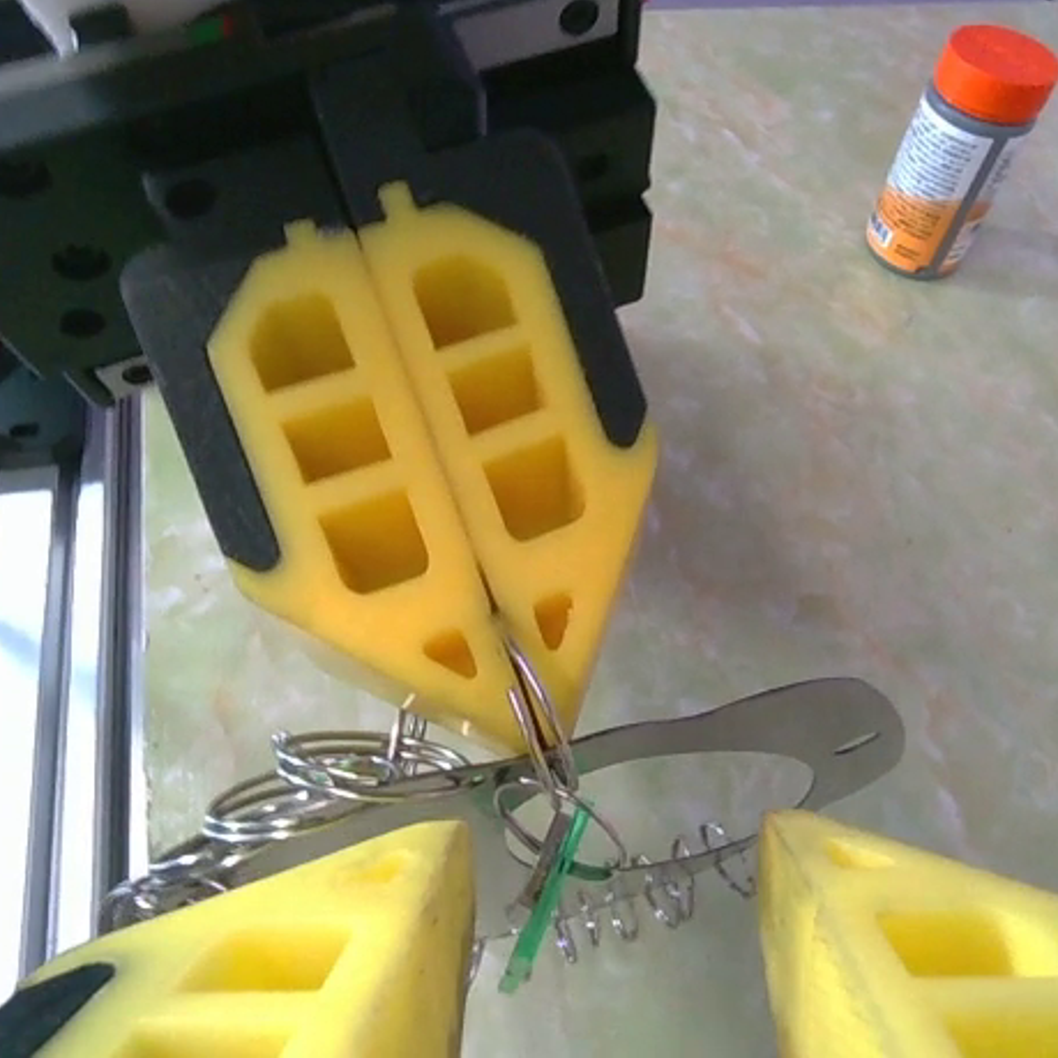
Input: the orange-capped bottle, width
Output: 4.9cm
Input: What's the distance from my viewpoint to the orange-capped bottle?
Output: 38.1cm
